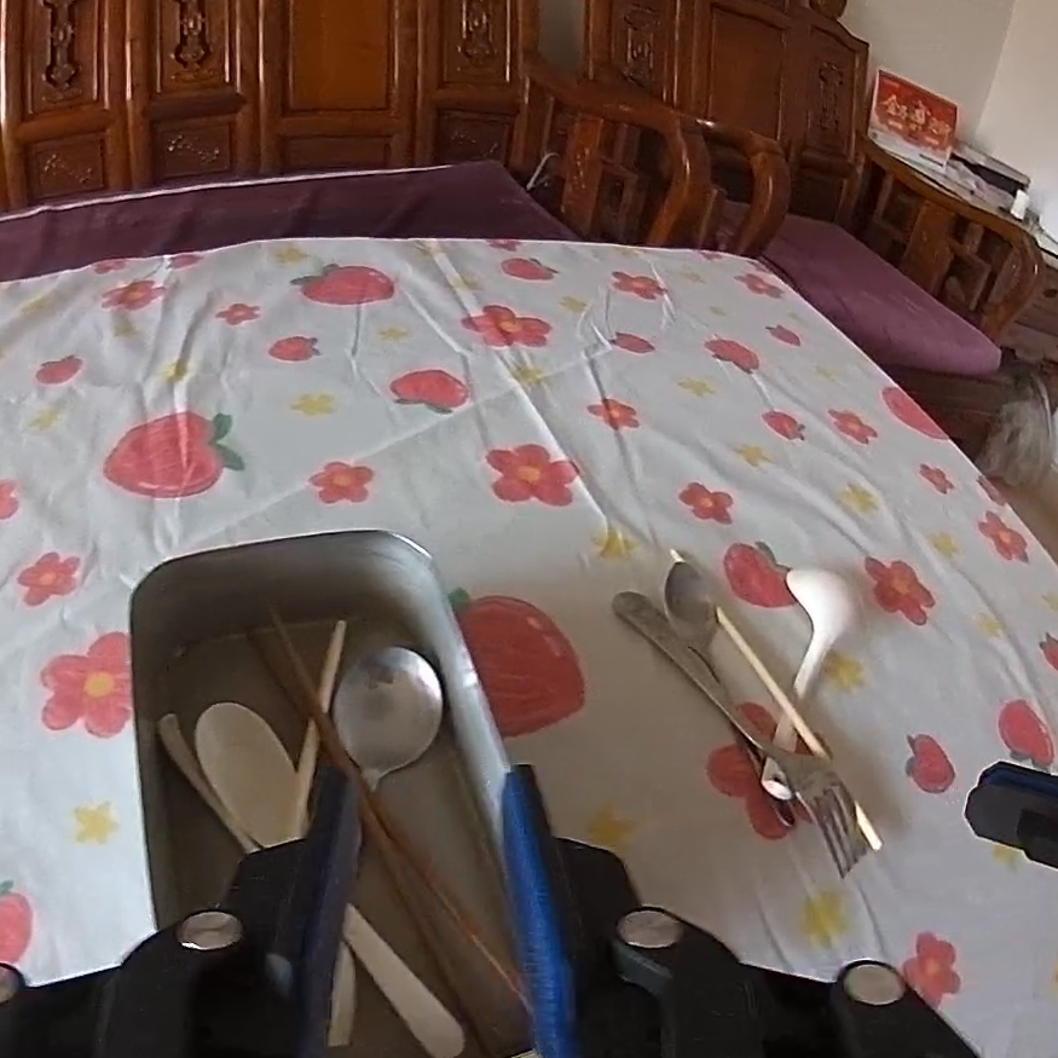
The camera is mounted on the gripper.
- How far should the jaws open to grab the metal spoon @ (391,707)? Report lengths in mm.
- Approximately 46mm.
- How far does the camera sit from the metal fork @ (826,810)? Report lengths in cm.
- Approximately 28.1cm.
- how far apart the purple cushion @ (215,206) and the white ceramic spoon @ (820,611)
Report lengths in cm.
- Approximately 99.3cm.
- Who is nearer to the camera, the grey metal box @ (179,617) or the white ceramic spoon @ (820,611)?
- The grey metal box.
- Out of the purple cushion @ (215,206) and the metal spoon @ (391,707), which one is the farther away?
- The purple cushion.
